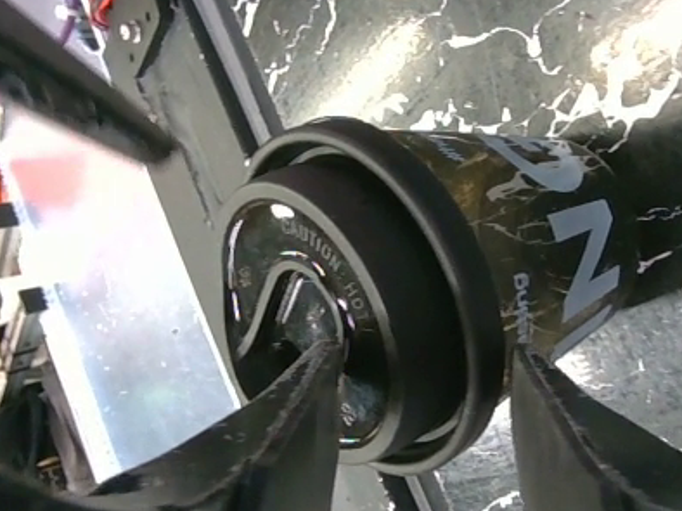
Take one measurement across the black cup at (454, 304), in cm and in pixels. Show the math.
Actual size ≈ 10.6 cm
Edges: (227, 281), (605, 320)
Size in pixels = sqrt((605 - 227)^2 + (320 - 281)^2) = 380 px
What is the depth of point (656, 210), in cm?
20.7
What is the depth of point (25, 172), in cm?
70.6
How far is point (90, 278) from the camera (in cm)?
61.8
